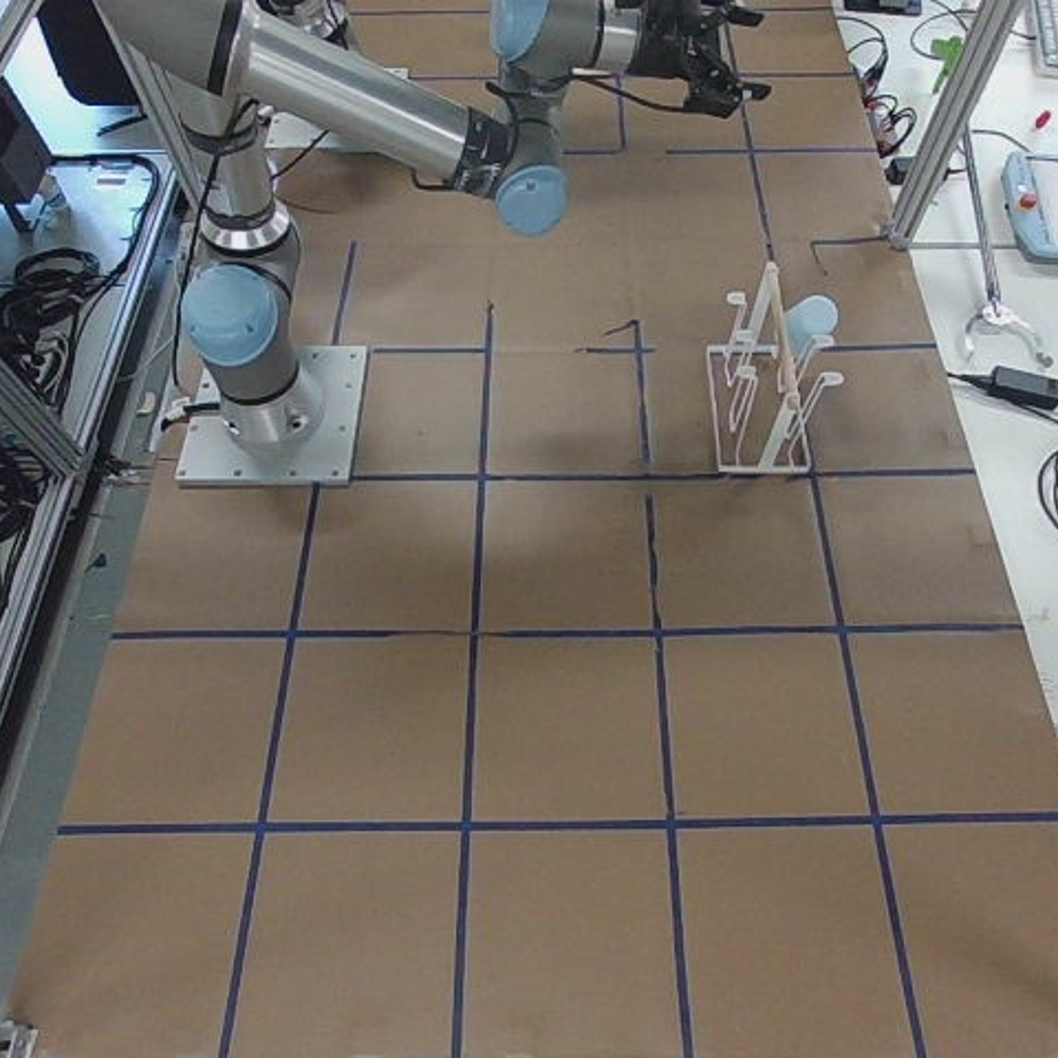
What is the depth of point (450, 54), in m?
1.70
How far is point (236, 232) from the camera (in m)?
1.06
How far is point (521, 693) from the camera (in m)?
1.02
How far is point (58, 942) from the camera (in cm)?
88.7
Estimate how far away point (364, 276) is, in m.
1.39
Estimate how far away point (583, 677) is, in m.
1.03
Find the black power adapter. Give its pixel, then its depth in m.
(1019, 382), 1.328 m
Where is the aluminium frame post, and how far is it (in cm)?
(984, 45), 110.2 cm
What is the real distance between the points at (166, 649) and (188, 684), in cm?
6.2
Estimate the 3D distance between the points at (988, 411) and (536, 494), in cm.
76.6
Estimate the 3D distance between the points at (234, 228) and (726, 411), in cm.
72.7
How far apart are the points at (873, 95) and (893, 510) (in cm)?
101.8
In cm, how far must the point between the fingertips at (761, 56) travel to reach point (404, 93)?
44.8
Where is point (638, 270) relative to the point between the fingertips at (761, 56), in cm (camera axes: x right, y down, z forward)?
-10.5, 12.6, 41.9
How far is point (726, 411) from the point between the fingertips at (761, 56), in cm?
46.9
